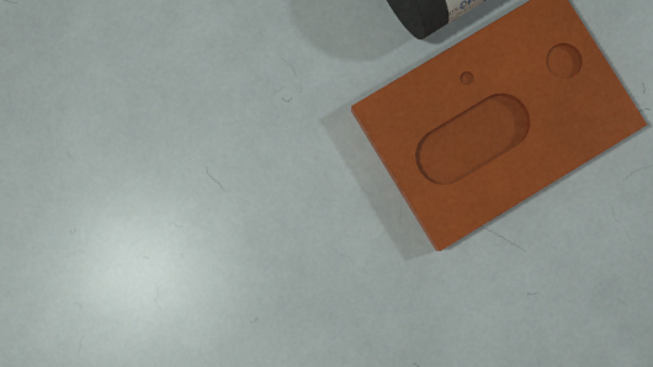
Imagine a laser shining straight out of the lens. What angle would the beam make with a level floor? 85°
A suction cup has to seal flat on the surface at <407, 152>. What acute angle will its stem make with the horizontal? 90°
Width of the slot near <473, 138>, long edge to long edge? 0.030 m
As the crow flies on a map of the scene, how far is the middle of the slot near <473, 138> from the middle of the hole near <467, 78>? 0.032 m
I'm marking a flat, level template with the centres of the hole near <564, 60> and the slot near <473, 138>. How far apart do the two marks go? 0.063 m
